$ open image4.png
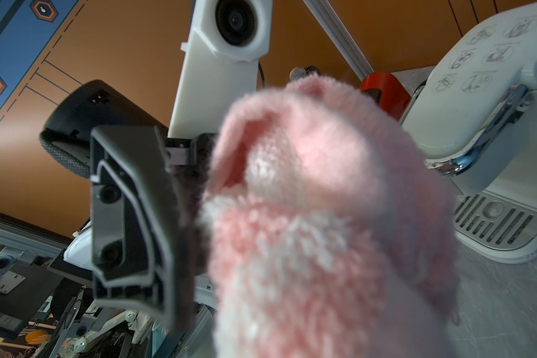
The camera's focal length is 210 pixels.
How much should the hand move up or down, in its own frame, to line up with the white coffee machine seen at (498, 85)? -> 6.8 cm up
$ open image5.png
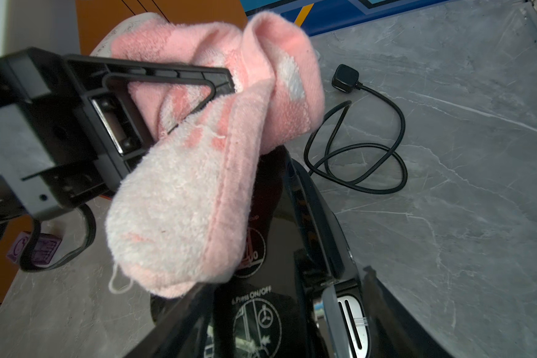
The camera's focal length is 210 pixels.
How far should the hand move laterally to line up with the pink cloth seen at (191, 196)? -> 4.0 cm left
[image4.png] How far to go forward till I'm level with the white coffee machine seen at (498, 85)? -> 13.5 cm
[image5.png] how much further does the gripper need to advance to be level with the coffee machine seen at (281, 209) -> 2.6 cm
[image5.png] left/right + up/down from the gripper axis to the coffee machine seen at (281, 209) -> 0.4 cm left and 2.2 cm up
